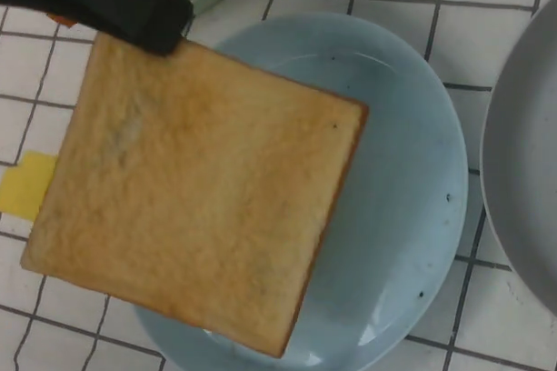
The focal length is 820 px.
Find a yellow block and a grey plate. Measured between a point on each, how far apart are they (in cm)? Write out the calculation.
Yellow block: pixel (24, 182), depth ≈ 44.2 cm
Grey plate: pixel (555, 188), depth ≈ 36.2 cm
Difference across the image ≈ 26.9 cm
Depth difference = 44.2 − 36.2 = 8.0 cm
Straight-line distance = √(difference across the image² + depth difference²) = √(26.9² + 8.0²) = 28.1 cm
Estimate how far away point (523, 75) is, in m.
0.366
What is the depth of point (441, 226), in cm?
37.9
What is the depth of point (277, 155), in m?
0.359
